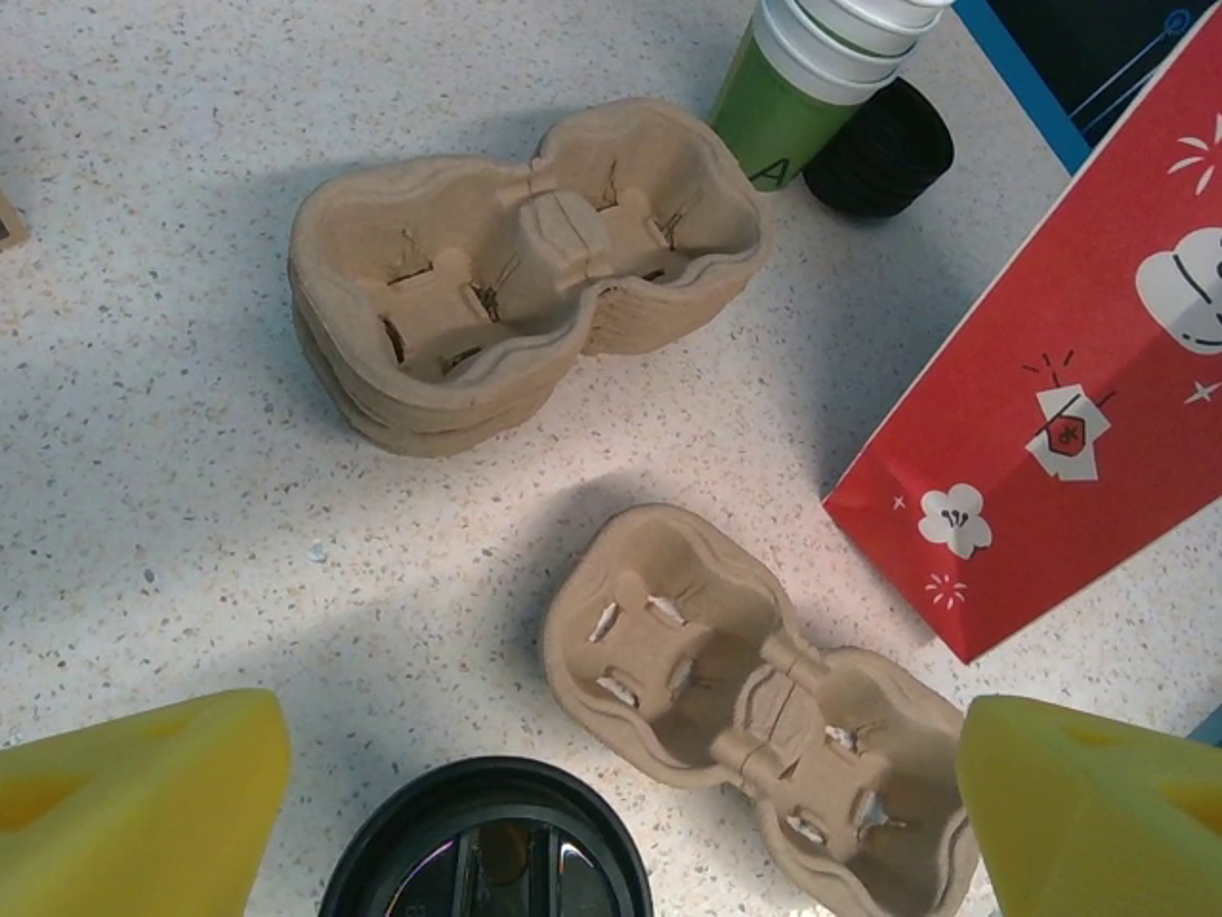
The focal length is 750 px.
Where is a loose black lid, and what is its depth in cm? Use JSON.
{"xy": [879, 144], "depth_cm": 46.2}
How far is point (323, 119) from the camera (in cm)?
40.1
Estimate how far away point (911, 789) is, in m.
0.347
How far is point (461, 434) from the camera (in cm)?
29.5
